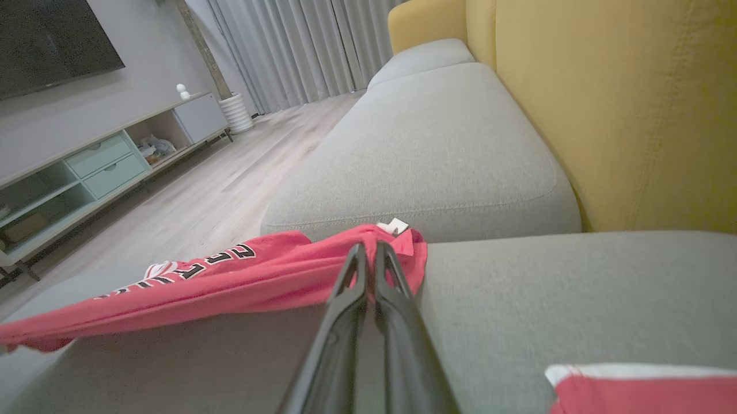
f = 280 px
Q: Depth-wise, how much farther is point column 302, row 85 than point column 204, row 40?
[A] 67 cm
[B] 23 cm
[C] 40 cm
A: A
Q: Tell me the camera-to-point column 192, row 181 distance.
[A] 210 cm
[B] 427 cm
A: A
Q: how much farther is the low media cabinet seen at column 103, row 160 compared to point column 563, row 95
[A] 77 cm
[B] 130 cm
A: B
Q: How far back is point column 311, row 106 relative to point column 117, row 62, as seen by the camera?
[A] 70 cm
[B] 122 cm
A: B
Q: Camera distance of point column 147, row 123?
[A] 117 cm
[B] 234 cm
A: B
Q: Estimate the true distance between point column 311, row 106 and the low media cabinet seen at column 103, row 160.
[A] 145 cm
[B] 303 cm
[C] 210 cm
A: C
